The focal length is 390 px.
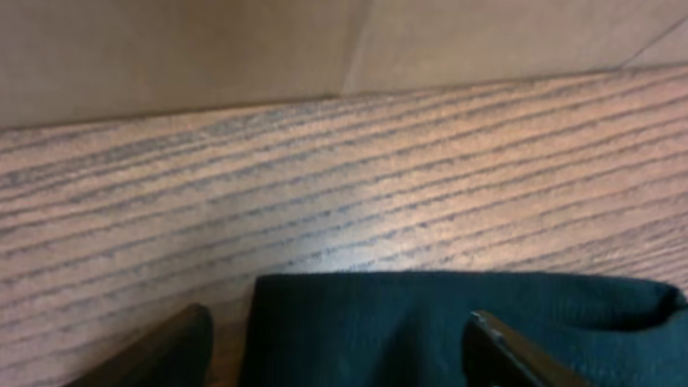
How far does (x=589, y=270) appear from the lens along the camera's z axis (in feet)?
0.492

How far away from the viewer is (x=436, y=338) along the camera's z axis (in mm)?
122

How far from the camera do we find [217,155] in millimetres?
142

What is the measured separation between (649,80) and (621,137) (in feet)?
0.138

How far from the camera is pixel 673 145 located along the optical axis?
0.179 metres

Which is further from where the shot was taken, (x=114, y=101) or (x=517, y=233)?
(x=517, y=233)

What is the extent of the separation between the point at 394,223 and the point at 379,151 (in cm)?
2.9

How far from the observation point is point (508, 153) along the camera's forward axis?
0.163 meters

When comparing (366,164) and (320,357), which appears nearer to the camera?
(320,357)

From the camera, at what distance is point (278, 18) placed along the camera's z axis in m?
0.110

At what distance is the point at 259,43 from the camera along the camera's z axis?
0.118m

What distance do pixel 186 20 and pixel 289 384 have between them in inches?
4.25

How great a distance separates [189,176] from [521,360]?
116 mm

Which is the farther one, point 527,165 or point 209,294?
point 527,165

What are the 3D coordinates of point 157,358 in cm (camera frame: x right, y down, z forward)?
(-3.2, 2.8, 6.6)

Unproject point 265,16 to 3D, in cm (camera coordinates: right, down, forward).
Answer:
(-2.2, -5.0, 10.8)

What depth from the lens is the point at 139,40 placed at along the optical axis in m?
0.106

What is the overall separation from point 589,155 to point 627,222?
0.104ft

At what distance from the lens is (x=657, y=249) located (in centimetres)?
15.8

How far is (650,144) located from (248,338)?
0.627ft

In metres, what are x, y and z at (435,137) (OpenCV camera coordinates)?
(0.037, -0.023, 0.160)
